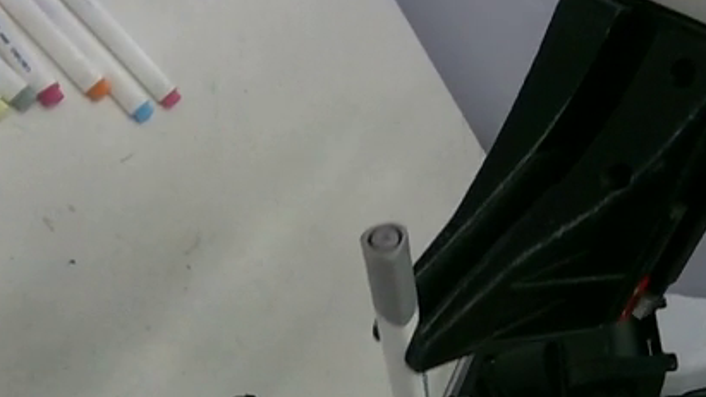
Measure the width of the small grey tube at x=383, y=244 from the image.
About 1.2 cm.
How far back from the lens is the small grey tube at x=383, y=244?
The depth is 17.0 cm.
